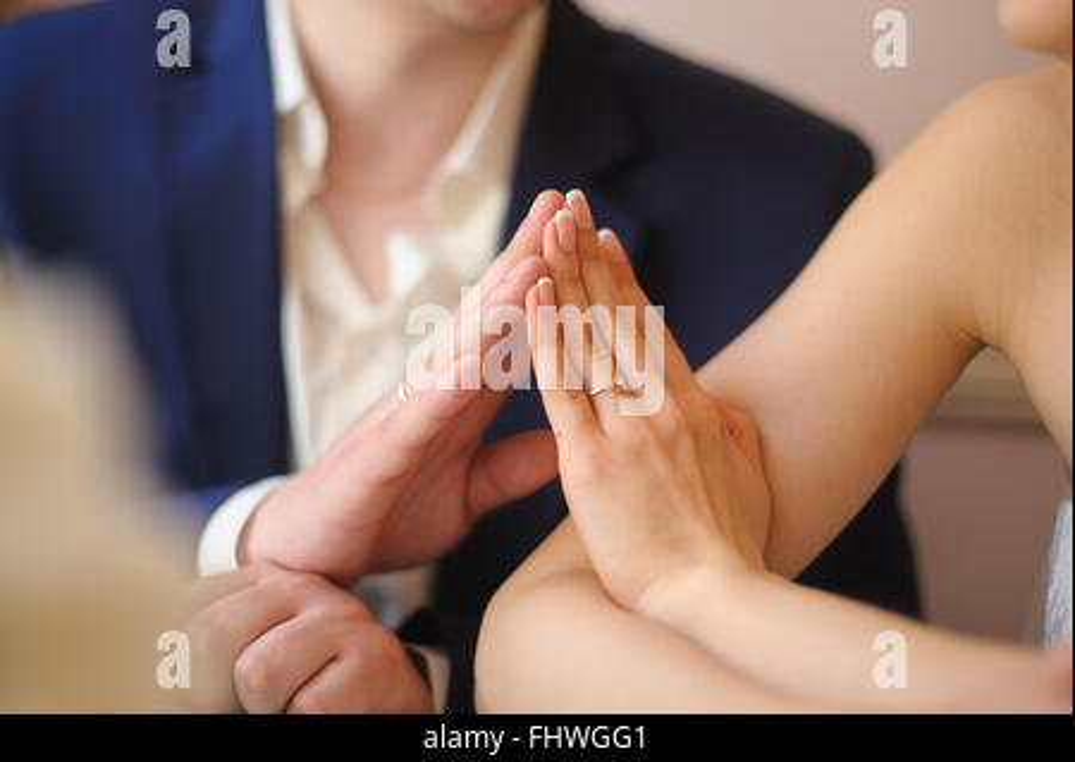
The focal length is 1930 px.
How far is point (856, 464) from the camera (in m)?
0.83
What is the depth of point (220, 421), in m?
0.98
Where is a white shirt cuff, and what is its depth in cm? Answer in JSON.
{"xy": [230, 529], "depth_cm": 91.7}
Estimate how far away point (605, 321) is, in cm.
77.6
